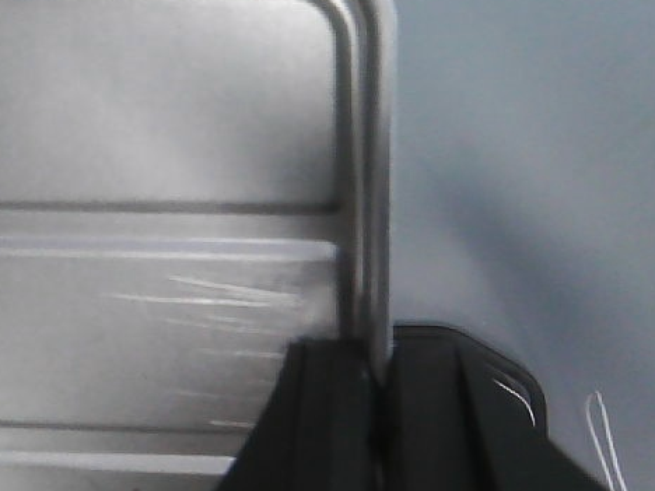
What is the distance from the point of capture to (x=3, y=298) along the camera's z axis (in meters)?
0.127

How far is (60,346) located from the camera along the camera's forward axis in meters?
0.128

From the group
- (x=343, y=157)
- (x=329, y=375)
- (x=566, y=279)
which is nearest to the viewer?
(x=329, y=375)

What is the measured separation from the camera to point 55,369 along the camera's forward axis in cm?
13.0

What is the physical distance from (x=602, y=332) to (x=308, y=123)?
86.3 cm

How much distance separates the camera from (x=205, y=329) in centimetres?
12.4

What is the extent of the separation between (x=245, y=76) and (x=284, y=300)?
0.038 meters

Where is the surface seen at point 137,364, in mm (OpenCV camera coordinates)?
(-34, 21, 127)

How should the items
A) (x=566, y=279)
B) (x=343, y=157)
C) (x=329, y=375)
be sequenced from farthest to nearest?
(x=566, y=279)
(x=343, y=157)
(x=329, y=375)

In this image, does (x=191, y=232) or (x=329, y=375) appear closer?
(x=329, y=375)

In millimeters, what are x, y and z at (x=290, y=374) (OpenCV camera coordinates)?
(-5, 18, 99)

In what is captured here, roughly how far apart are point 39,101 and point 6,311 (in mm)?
38

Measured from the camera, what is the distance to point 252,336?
123 mm

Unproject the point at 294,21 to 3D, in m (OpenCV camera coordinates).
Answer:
(-0.005, -0.036, 0.109)

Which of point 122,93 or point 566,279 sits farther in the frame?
point 566,279

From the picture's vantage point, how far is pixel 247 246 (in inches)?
4.67

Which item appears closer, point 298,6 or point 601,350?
point 298,6

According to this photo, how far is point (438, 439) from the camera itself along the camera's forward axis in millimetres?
84

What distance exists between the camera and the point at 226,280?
120 mm

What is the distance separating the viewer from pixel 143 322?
12.5cm

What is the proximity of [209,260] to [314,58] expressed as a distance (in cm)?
3.9
